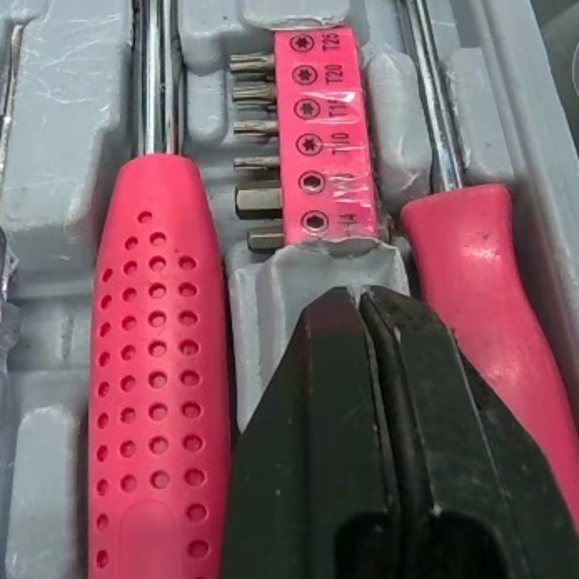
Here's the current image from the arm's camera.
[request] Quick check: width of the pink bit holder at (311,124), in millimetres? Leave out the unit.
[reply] 16
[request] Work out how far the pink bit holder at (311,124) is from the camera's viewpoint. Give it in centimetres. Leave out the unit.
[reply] 12
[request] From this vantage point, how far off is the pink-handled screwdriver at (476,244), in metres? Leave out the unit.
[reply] 0.10
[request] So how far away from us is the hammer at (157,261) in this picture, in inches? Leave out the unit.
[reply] 4
